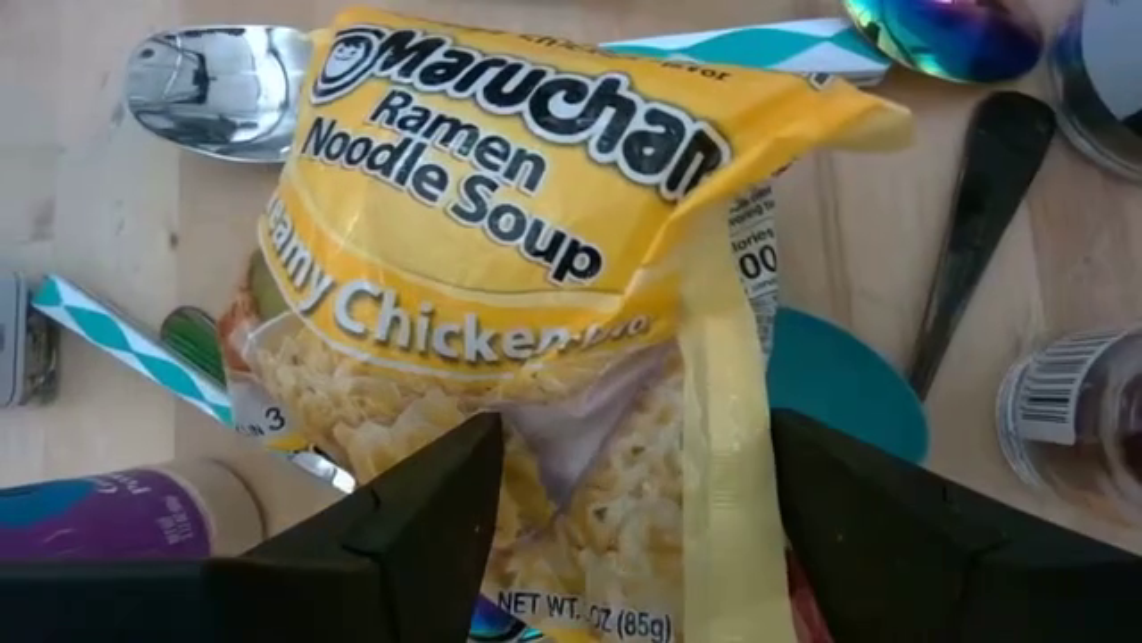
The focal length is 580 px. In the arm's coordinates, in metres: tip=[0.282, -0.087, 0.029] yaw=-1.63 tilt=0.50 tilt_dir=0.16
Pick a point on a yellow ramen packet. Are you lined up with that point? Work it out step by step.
Yellow ramen packet: at (537, 322)
Going straight down, the gripper lands at: (629, 427)
Error right in the image ~ -0.014 m
Error up in the image ~ 0.018 m
Image right, in the arm's axes = (cos(yaw), sin(yaw)) = (cos(-1.63), sin(-1.63)) = (-0.059, -0.998)
Image up, in the arm's axes = (-sin(yaw), cos(yaw)) = (0.998, -0.059)
Move = error right * image right + error up * image up = -0.014 * (-0.059, -0.998) + 0.018 * (0.998, -0.059) = (0.019, 0.013) m
New position = tip + move = (0.282, -0.087) + (0.019, 0.013) = (0.301, -0.074) m
Length of the move = sqrt(0.019**2 + 0.013**2) = 0.023 m
Lined up (within 0.02 m)? 0.023 >= 0.02, so no
